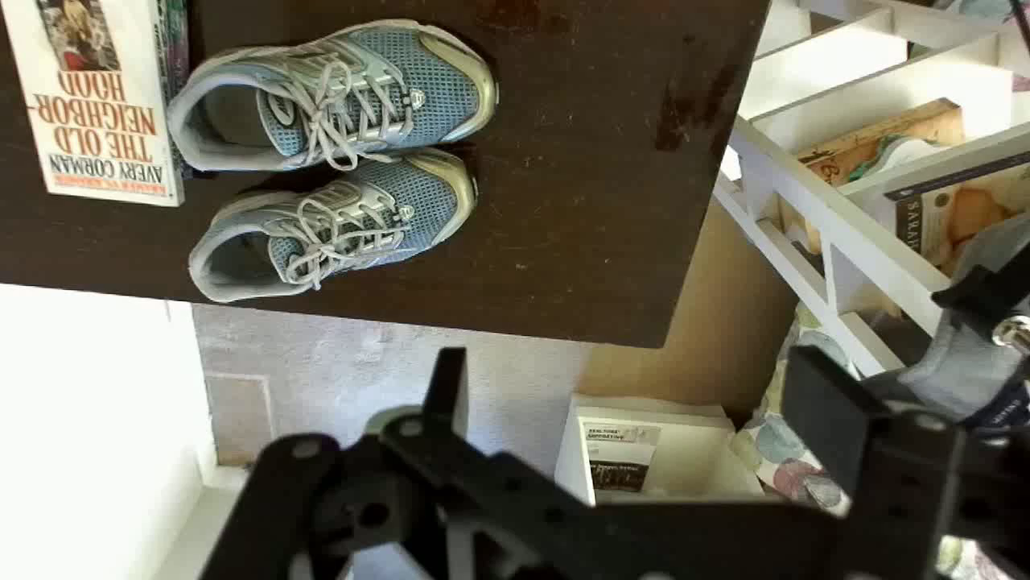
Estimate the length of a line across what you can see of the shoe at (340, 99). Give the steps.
Real size ≈ 24.7 cm
Edges: (171, 133), (489, 70)
Size in the image = √((489 − 171)² + (133 − 70)²) = 324 px
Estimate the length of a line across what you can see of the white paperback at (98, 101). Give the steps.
Real size ≈ 11.7 cm
Edges: (26, 110), (163, 93)
Size in the image = √((163 − 26)² + (110 − 93)²) = 138 px
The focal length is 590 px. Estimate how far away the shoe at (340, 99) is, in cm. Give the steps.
Depth = focal length × real size ÷ size in the image = 590 × 24.7 ÷ 324 = 45.0 cm
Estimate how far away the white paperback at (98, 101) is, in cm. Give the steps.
Depth = focal length × real size ÷ size in the image = 590 × 11.7 ÷ 138 = 50.0 cm
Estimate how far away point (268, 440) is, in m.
1.76
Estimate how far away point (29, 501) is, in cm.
107.9
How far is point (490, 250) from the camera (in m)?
0.62
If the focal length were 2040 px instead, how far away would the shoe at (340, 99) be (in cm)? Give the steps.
Depth = focal length × real size ÷ size in the image = 2040 × 24.7 ÷ 324 = 155.5 cm
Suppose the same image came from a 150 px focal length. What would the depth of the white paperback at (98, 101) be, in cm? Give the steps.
Depth = focal length × real size ÷ size in the image = 150 × 11.7 ÷ 138 = 12.7 cm
